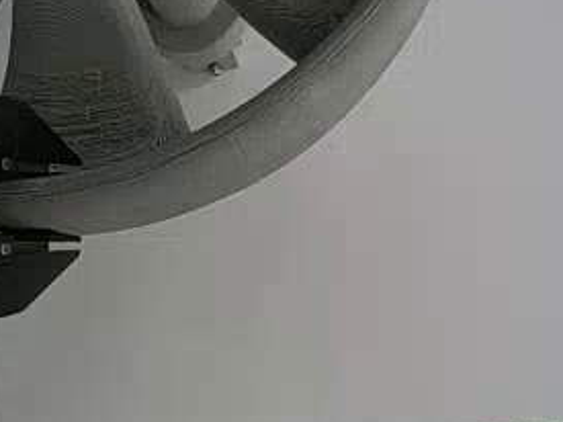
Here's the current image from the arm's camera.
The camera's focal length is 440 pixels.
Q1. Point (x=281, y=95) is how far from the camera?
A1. Its depth is about 113 millimeters.

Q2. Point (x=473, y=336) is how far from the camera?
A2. Its depth is about 311 millimeters.

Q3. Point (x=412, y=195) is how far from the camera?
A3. Its depth is about 317 millimeters.

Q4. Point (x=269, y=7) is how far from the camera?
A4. Its depth is about 150 millimeters.

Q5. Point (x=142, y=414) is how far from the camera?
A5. Its depth is about 316 millimeters.

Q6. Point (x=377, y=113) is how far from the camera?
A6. Its depth is about 320 millimeters.

